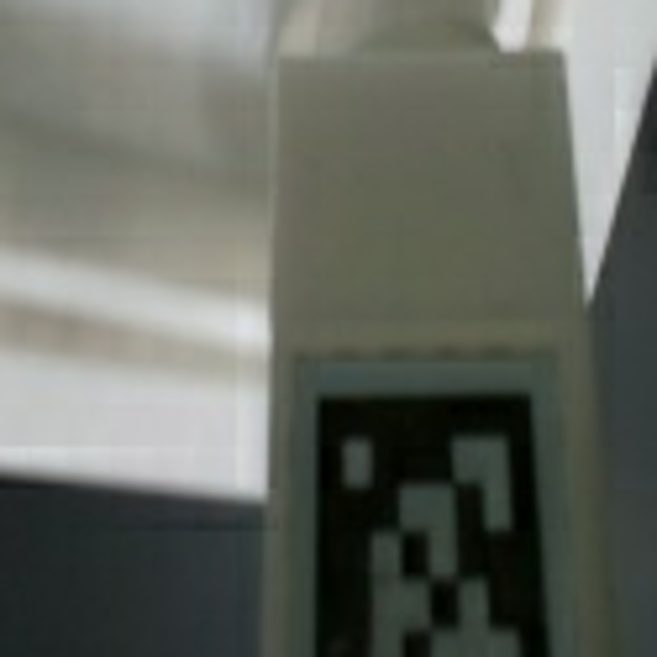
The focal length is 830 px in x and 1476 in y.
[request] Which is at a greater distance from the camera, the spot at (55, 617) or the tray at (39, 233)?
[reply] The spot at (55, 617).
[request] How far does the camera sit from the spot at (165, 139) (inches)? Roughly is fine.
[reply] 7 in.
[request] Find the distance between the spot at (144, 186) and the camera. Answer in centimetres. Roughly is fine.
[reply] 18 cm.
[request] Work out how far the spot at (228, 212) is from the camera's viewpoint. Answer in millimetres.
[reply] 182 mm.
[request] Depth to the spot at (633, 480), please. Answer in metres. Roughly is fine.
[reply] 0.23 m.
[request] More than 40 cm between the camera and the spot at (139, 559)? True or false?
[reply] False.
